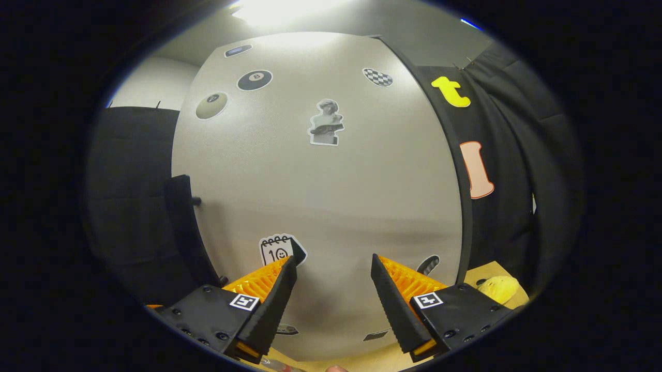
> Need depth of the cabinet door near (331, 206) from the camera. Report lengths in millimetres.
154mm
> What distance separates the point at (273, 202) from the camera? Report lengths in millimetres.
141mm
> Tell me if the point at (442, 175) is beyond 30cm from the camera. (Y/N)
N
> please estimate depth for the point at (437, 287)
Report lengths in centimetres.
7cm
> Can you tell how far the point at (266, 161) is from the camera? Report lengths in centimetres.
14cm
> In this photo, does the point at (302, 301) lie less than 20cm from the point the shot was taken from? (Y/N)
Y
